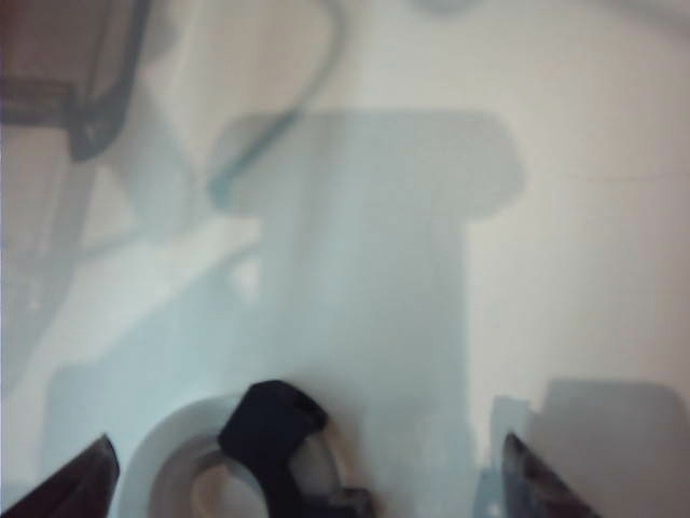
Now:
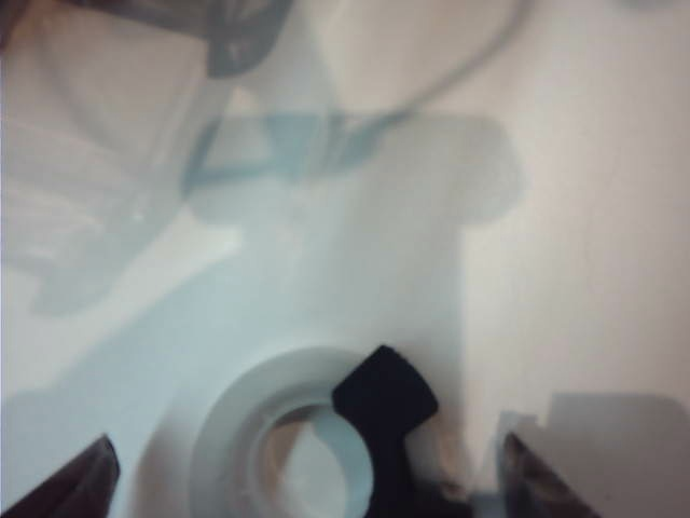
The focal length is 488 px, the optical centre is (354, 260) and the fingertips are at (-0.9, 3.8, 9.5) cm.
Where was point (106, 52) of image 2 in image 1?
out of view
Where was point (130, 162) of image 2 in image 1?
[20, 255]
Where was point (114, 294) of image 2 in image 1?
[27, 377]
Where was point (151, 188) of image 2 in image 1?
[41, 275]
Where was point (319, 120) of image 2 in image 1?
[175, 180]
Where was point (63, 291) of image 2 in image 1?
out of view
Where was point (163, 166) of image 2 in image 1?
[48, 253]
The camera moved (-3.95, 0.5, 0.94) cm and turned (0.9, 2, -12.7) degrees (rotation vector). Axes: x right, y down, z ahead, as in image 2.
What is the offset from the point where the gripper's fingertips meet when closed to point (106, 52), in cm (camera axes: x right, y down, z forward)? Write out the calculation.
Same point in image 1: out of view, so can't triangulate
Depth: about 13.4 cm
Right of the camera = (x - centre x) * depth / focal length = (106 - 354) * 13.4 / 488 = -6.8 cm
Down from the camera = (y - centre y) * depth / focal length = (52 - 260) * 13.4 / 488 = -5.7 cm
From the fingertips = (right, down, depth) - fingertips = (-6.8, -5.7, 13.4) - (-0.9, 3.8, 9.5) = (-5.9, -9.5, 3.9) cm
If I closed now, would that point be between the fingertips? no
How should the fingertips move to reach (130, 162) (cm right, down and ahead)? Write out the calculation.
Same point in image 1: (20, 255)
Lens distortion: small
With the camera's turn undone = (20, 255) rotated by (-0.9, -2, 12.7) degrees = (4, 186)
Parallax in x = 4 - 130 = -126 px
Pixels from centre = 4 - 354 = -350 px
Depth = (focal length * move right - pixels from centre * move ahead) / parallax = (488 * (-3.95) - (-350) * 0.94) / (-126) = (-1927.6 - (-329)) / (-126) = -1598.6 / (-126) = 12.7 cm
Right of the camera = (x - centre x) * depth / focal length = (130 - 354) * 12.7 / 488 = -5.8 cm
Down from the camera = (y - centre y) * depth / focal length = (162 - 260) * 12.7 / 488 = -2.6 cm
From the fingertips = (right, down, depth) - fingertips = (-5.8, -2.6, 12.7) - (-0.9, 3.8, 9.5) = (-4.9, -6.4, 3.2) cm
If I closed now, would that point be between the fingertips? no
